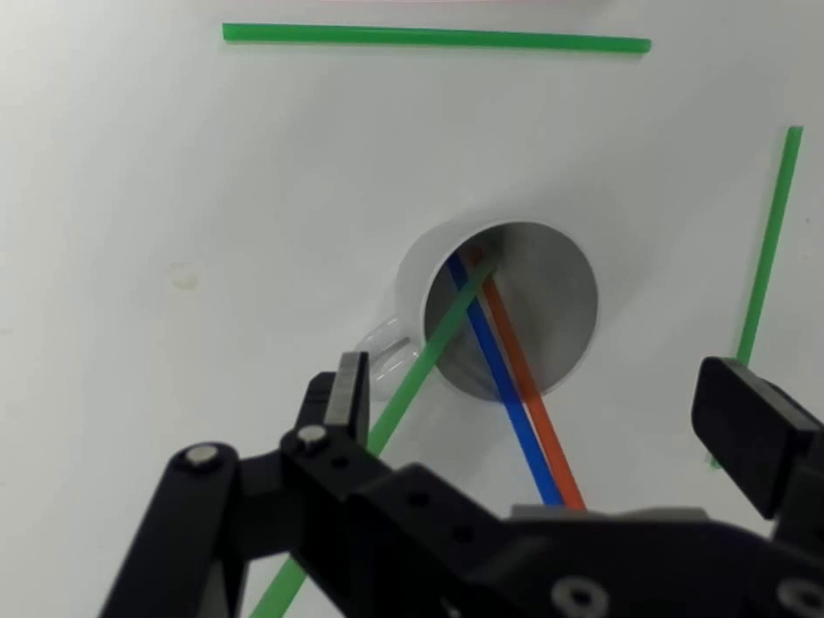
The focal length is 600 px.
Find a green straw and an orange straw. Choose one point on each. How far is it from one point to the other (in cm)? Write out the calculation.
Green straw: pixel (277, 33), depth ≈ 32.0 cm
Orange straw: pixel (522, 375), depth ≈ 29.4 cm
Offset in the image plane ≈ 22.0 cm
Depth offset = 32.0 - 29.4 = 2.6 cm
Distance = √(offset in the image plane² + depth offset²) = √(22.0² + 2.6²) = 22.2 cm
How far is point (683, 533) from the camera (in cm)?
8.7
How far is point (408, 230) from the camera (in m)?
0.36
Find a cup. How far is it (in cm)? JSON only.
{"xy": [545, 274], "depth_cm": 33.3}
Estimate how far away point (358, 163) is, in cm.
34.4
